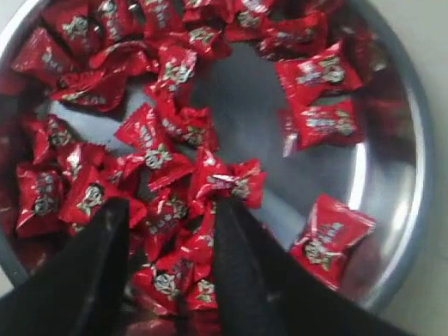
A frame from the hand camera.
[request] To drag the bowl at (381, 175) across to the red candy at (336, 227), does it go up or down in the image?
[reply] down
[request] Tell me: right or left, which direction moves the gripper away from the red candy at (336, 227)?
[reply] left
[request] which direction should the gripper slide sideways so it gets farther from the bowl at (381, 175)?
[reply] left
